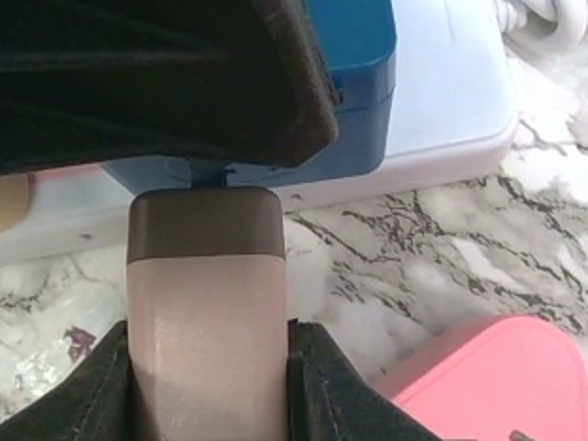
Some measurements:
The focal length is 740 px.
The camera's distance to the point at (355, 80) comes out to 11.7 centimetres.
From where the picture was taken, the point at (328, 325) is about 19.4 centimetres away.
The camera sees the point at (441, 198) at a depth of 19.8 centimetres.
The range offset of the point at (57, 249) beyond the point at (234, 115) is 9.7 centimetres.
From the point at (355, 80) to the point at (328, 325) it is 9.2 centimetres.
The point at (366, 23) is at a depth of 11.4 centimetres.
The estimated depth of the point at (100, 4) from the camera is 7.9 centimetres.
